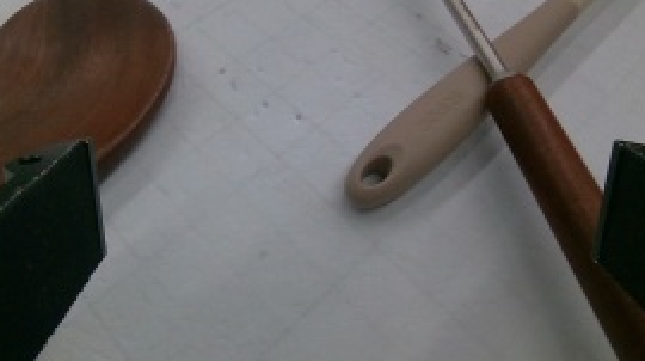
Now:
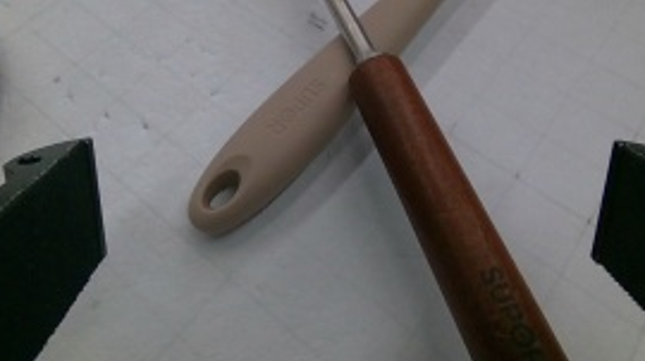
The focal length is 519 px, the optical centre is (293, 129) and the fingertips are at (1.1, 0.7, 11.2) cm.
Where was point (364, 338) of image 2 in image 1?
[491, 308]
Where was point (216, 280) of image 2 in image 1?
[364, 247]
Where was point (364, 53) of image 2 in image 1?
[499, 73]
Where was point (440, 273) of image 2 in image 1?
[571, 255]
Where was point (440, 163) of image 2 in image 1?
[571, 164]
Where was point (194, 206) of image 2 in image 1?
[352, 182]
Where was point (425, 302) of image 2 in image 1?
[543, 285]
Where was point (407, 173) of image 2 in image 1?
[541, 171]
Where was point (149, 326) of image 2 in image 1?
[309, 276]
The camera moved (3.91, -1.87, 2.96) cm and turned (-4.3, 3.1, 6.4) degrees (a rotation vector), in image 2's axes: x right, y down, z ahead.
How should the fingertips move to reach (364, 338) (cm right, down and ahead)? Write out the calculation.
Match in image 1: (491, 308)
Lens distortion: small
With the camera's turn undone = (491, 308) rotated by (4.3, -3.1, -6.4) degrees = (471, 242)
Disparity in x = 471 - 364 = 107 px
Pixels from centre = 471 - 293 = 178 px
Depth = (focal length * move right - pixels from centre * move ahead) / disparity = (519 * 3.91 - 178 * 2.96) / 107 = (2029.29 - 526.88) / 107 = 1502.41 / 107 = 14.0 cm
Right of the camera = (x - centre x) * depth / focal length = (364 - 293) * 14.0 / 519 = 1.9 cm
Down from the camera = (y - centre y) * depth / focal length = (338 - 129) * 14.0 / 519 = 5.6 cm
From the fingertips = (right, down, depth) - fingertips = (1.9, 5.6, 14.0) - (1.1, 0.7, 11.2) = (0.8, 4.9, 2.8) cm
Between the fingers? no
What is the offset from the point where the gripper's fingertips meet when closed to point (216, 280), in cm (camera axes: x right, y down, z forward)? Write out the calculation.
Match in image 1: (364, 247)
Lens distortion: small
With the camera's turn undone = (364, 247) rotated by (4.3, -3.1, -6.4) degrees = (345, 199)
Disparity in x = 345 - 216 = 129 px
Pixels from centre = 345 - 293 = 52 px
Depth = (focal length * move right - pixels from centre * move ahead) / disparity = (519 * 3.91 - 52 * 2.96) / 129 = (2029.29 - 153.92) / 129 = 1875.37 / 129 = 14.5 cm
Right of the camera = (x - centre x) * depth / focal length = (216 - 293) * 14.5 / 519 = -2.2 cm
Down from the camera = (y - centre y) * depth / focal length = (280 - 129) * 14.5 / 519 = 4.2 cm
From the fingertips = (right, down, depth) - fingertips = (-2.2, 4.2, 14.5) - (1.1, 0.7, 11.2) = (-3.3, 3.5, 3.3) cm
Between the fingers? no
